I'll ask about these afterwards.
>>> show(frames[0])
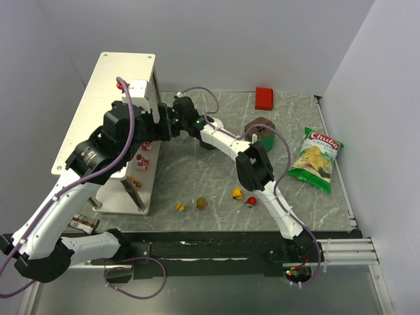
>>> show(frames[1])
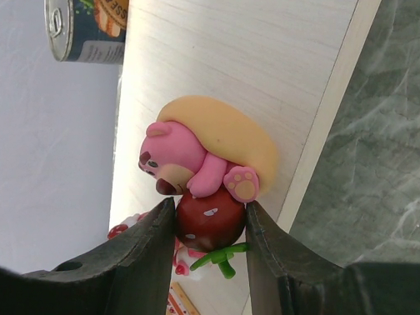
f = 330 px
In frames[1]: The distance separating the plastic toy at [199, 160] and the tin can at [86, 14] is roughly 18.7 cm.
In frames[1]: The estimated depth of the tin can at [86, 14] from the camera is 25.8 cm.
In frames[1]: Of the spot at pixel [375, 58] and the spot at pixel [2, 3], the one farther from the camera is the spot at pixel [2, 3].
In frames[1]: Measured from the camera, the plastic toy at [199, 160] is 13.8 cm away.
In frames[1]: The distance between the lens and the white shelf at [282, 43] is 15.0 cm.
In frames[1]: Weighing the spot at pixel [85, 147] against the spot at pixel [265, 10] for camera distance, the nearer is the spot at pixel [265, 10].
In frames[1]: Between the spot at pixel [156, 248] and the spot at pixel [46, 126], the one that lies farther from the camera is the spot at pixel [46, 126].
